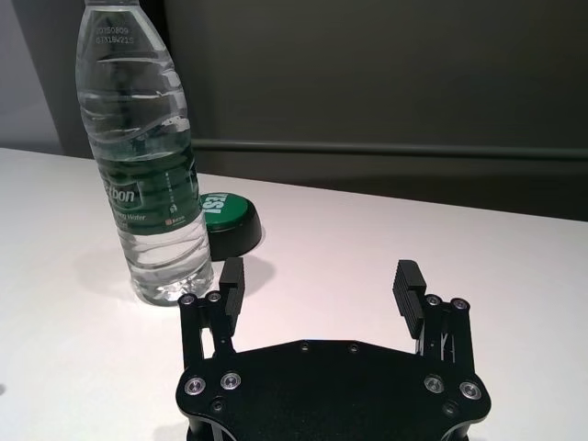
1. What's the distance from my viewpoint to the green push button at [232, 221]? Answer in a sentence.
The distance between the lens and the green push button at [232, 221] is 334 mm.
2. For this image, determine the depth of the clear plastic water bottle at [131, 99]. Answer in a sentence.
As far as I can tell, the clear plastic water bottle at [131, 99] is 200 mm from the camera.
